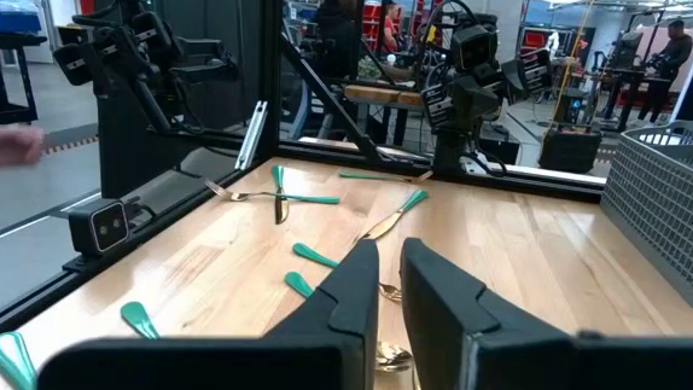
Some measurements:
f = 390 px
**Question:** If I'm looking through this camera, how far away is the spot at (92, 279)?
1. 9.3 inches
2. 3.8 inches
3. 6.0 inches
4. 14.5 inches
**Answer:** 4

**Question:** Please give distance of the spot at (68, 147) from the spot at (624, 196).
1. 625.7 inches
2. 293.5 inches
3. 137.6 inches
4. 64.6 inches
**Answer:** 3

**Question:** Need depth of the spot at (411, 152) from the camera.
1. 31.9 inches
2. 15.9 inches
**Answer:** 1

**Question:** The spot at (624, 196) and the spot at (68, 147): which one is nearer to the camera?
1. the spot at (624, 196)
2. the spot at (68, 147)
**Answer:** 1

**Question:** Report the depth value at the spot at (489, 252).
1. 3.7 inches
2. 11.0 inches
3. 6.4 inches
4. 18.9 inches
**Answer:** 4

**Question:** how about the spot at (306, 164), is it farther than 70 inches from the camera
1. No
2. Yes
**Answer:** 1

